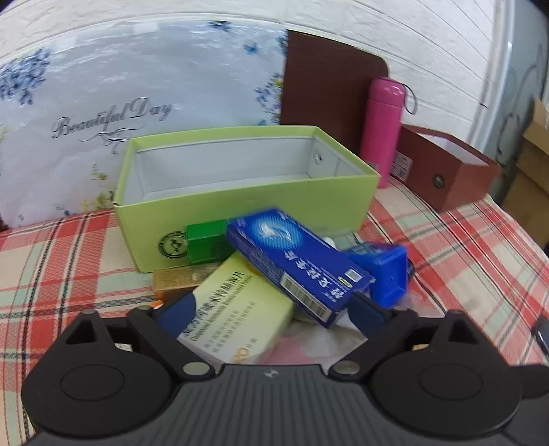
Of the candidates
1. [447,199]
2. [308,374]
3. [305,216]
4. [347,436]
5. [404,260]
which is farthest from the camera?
[447,199]

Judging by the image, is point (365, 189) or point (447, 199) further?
point (447, 199)

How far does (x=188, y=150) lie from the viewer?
0.324m

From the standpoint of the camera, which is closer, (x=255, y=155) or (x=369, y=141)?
(x=255, y=155)

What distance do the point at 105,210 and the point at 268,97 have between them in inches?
11.31

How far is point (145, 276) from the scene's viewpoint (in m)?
0.238

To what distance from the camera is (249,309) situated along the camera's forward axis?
156mm

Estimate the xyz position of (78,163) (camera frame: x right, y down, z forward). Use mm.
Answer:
(-266, -95, 269)

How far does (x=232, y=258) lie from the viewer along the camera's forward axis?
0.196 metres

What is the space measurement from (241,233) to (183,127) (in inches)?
8.07

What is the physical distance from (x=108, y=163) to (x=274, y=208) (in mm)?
249

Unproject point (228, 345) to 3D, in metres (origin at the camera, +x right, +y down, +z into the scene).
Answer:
(-0.024, 0.064, 0.133)

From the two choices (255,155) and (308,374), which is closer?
(308,374)

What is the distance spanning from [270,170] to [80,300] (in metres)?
0.320

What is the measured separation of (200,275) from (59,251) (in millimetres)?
205

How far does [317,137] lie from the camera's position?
37.1 cm

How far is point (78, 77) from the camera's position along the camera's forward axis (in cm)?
20.0

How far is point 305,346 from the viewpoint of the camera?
15.7 cm

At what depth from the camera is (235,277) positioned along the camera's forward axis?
180 millimetres

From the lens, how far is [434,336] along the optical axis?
6.8 cm

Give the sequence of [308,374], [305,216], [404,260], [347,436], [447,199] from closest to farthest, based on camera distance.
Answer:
[347,436]
[308,374]
[404,260]
[305,216]
[447,199]

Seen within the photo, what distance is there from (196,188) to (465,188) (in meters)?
0.490

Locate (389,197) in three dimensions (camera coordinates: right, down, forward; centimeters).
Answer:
(20.7, -6.0, 40.9)
